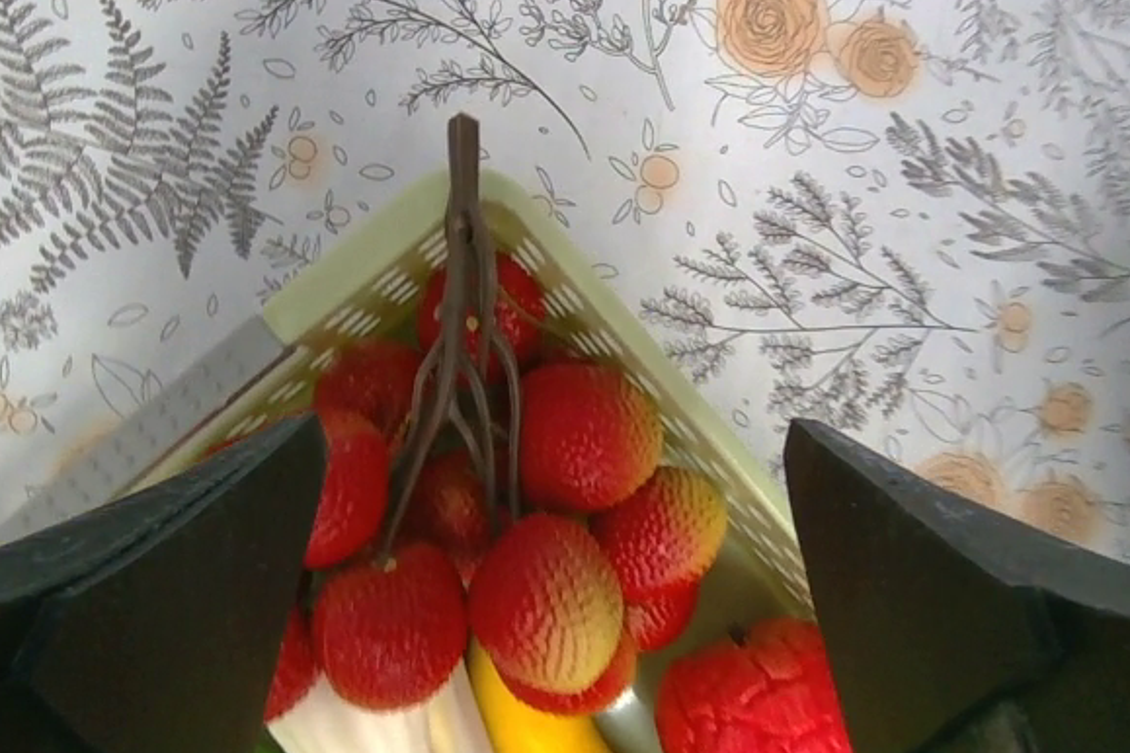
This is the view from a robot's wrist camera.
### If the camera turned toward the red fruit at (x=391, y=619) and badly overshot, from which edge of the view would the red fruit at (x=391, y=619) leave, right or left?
right

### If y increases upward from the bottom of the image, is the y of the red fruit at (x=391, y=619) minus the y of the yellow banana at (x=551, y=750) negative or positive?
positive

